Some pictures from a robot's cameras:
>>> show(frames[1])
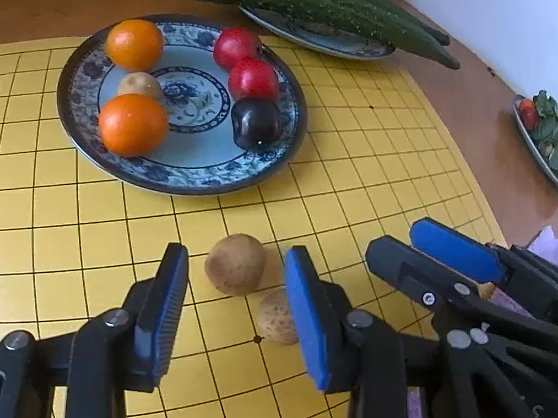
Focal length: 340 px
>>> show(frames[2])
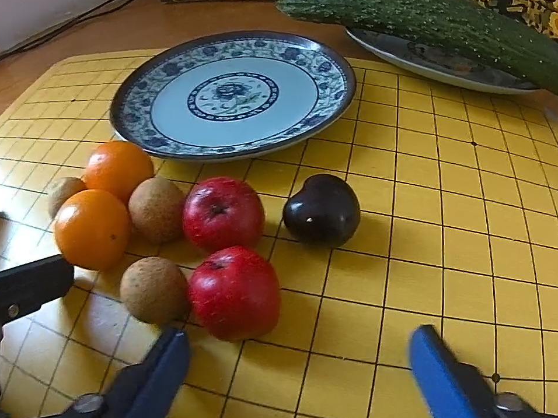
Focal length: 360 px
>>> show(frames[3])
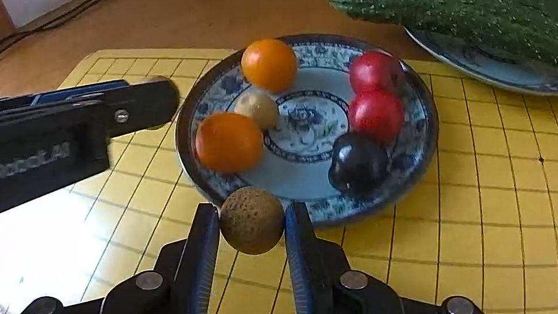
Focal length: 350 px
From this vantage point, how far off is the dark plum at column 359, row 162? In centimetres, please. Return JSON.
{"answer_cm": 15.1}
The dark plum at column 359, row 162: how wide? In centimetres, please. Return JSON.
{"answer_cm": 2.7}
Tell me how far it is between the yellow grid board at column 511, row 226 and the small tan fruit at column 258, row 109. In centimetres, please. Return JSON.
{"answer_cm": 15.0}
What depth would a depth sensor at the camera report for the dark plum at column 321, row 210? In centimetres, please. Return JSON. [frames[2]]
{"answer_cm": 12.9}
